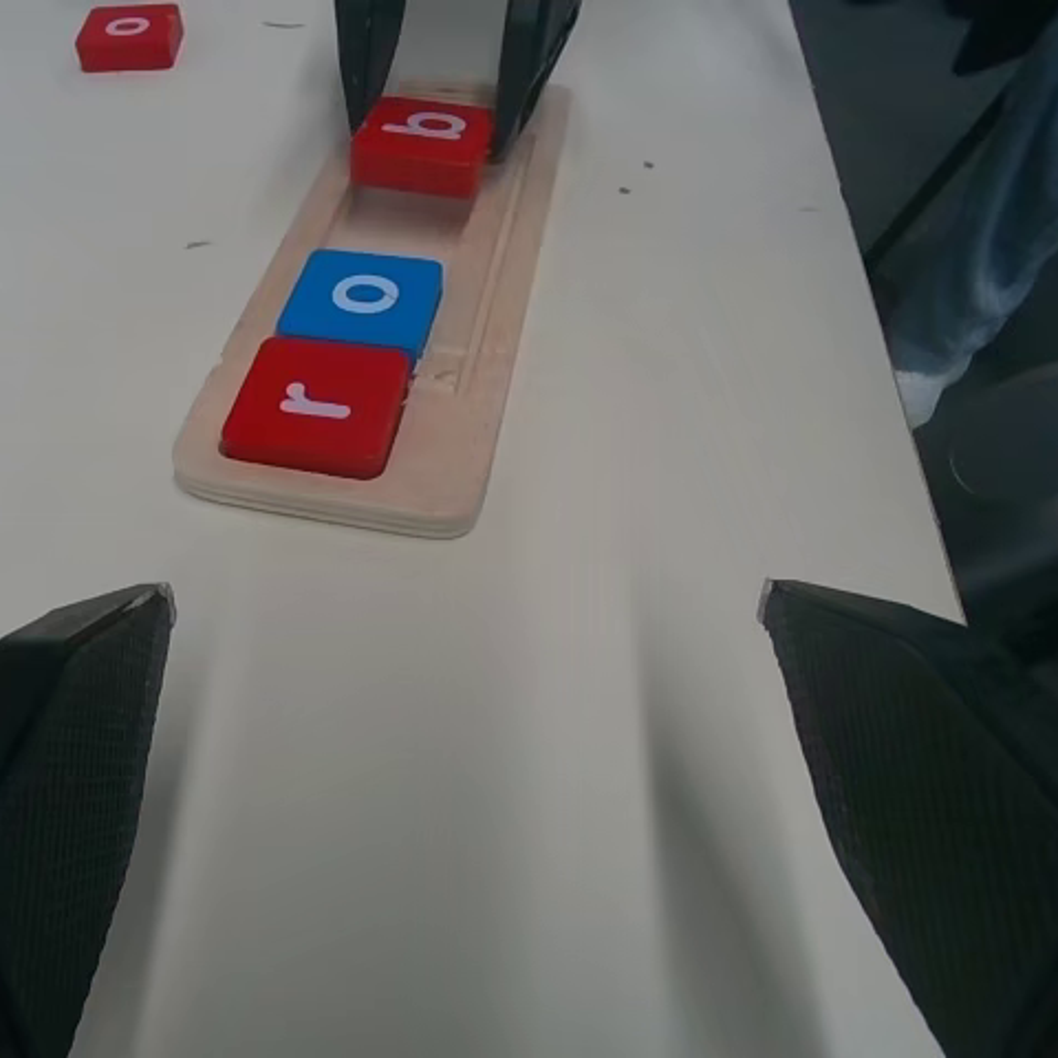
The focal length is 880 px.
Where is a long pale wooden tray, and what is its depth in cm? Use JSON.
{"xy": [430, 490], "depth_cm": 16.1}
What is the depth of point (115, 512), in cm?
16.6
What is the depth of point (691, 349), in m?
0.193
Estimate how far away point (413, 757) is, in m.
0.135
